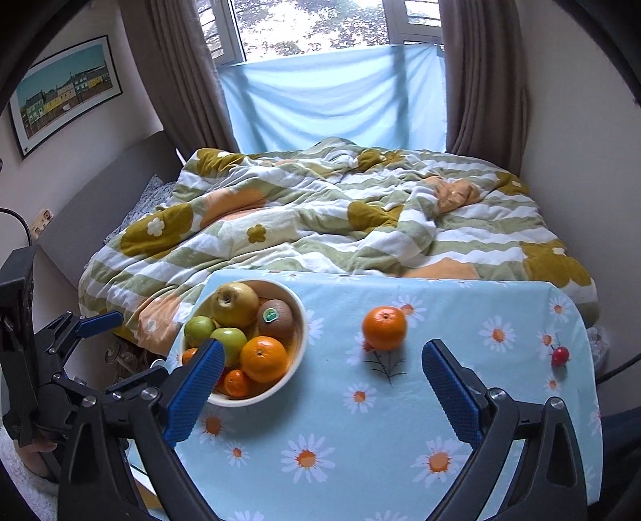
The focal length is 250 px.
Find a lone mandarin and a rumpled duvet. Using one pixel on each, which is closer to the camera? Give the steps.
Lone mandarin: pixel (383, 328), depth ≈ 28.0 cm
Rumpled duvet: pixel (320, 217), depth ≈ 76.5 cm
Depths: 28.0 < 76.5
Closer: lone mandarin
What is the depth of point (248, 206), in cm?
88.0
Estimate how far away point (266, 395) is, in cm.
25.2
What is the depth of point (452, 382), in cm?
7.8
